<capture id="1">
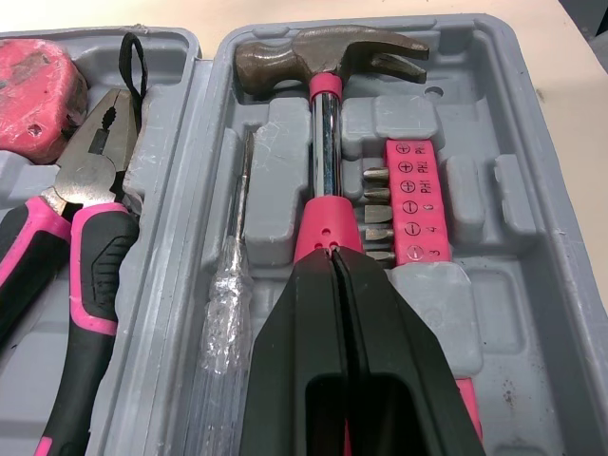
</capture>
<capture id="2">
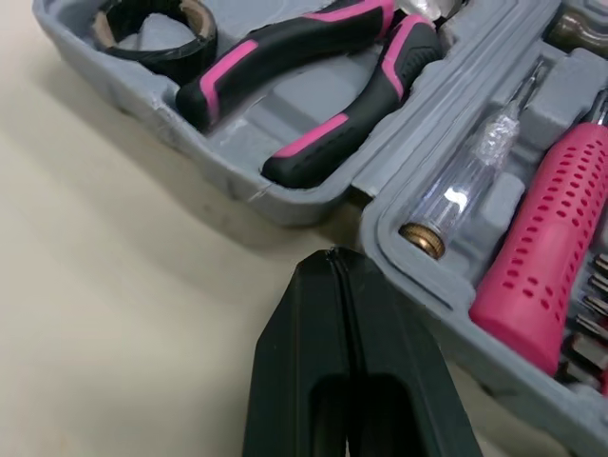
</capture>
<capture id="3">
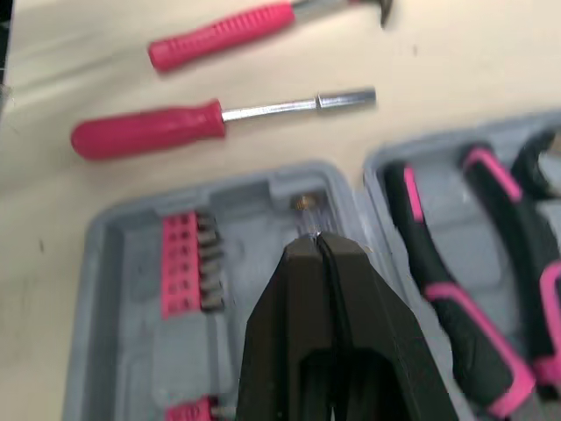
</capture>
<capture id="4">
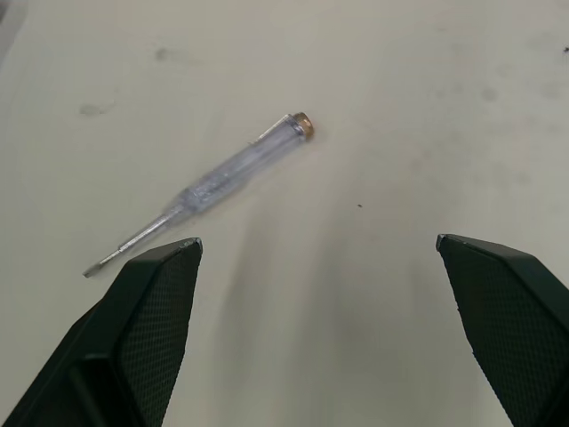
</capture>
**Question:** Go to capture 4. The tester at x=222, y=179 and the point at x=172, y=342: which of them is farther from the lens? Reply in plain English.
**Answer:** Farther: the tester at x=222, y=179

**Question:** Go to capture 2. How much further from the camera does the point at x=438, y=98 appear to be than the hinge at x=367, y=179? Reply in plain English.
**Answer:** The point at x=438, y=98 is farther by 2cm.

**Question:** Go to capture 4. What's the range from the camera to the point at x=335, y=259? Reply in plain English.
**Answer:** 15cm from the camera.

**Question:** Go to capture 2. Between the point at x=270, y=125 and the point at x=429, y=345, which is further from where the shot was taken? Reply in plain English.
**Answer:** The farther one is the point at x=270, y=125.

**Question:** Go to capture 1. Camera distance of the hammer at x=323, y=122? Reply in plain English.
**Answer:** That's 13cm.

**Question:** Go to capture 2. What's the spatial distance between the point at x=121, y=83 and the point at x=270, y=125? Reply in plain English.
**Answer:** 4cm or so.

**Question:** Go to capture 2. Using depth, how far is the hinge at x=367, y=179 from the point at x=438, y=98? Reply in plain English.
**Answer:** About 4cm.

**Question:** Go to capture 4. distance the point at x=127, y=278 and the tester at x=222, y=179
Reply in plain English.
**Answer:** About 11cm, straight-line.

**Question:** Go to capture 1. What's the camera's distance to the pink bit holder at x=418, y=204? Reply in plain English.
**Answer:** The camera is 12cm from the pink bit holder at x=418, y=204.

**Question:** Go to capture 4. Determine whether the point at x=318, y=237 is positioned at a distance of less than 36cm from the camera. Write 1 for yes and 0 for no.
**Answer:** 1

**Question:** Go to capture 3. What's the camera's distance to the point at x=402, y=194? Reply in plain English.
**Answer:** Approximately 15cm.

